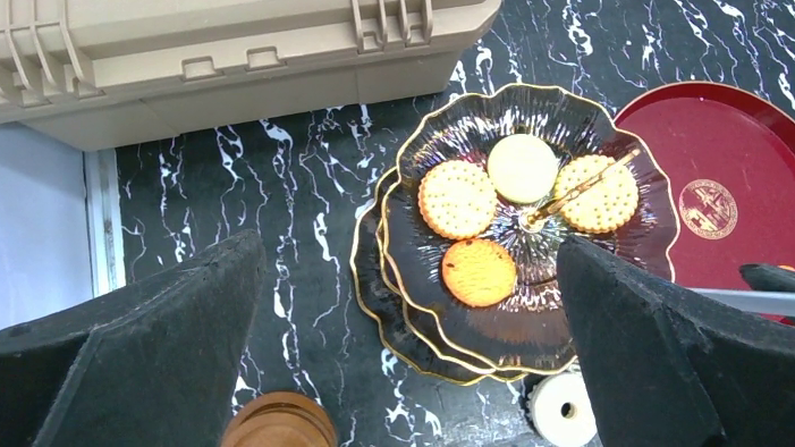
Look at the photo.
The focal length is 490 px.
1. How wide must the gripper open to fit around the biscuit @ (476, 260) (cm)? Roughly is fine. Leave out the unit.
4
2. Can you estimate how far the biscuit @ (476, 260) is from the red tray @ (757, 192) (cm)? Roughly is fine. Leave out the unit.
47
